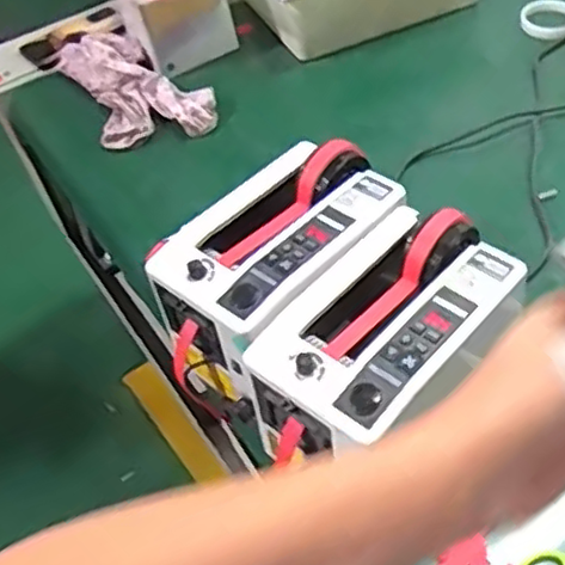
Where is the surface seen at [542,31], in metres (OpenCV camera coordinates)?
(0.389, -0.375, 1.107)

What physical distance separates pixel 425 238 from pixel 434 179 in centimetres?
32.4

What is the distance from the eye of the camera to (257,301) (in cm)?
63.3

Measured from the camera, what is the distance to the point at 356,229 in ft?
2.159

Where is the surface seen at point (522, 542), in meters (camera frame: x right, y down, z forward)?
(0.191, 0.207, 0.595)

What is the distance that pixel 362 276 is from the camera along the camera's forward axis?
2.088 ft

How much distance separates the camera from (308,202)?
2.340 feet

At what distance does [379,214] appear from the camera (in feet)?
2.203

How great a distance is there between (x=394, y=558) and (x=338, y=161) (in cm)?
48.8

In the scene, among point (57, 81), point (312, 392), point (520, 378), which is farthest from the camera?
point (57, 81)

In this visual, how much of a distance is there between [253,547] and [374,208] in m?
0.447

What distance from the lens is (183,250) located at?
673 mm

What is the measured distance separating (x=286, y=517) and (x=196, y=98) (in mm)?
823

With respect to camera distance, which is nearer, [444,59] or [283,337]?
[283,337]

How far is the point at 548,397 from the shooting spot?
24.7 cm

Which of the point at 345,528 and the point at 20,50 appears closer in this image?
the point at 345,528

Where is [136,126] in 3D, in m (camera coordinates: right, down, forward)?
(-0.186, -0.203, 1.016)

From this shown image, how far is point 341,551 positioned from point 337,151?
19.29 inches

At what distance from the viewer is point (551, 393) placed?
0.247m

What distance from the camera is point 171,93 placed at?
1035 millimetres

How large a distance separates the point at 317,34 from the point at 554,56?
34.0 centimetres

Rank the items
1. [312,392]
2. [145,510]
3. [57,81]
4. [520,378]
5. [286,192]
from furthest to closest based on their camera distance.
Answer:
[57,81] > [286,192] > [312,392] > [145,510] > [520,378]

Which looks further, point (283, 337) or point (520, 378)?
point (283, 337)
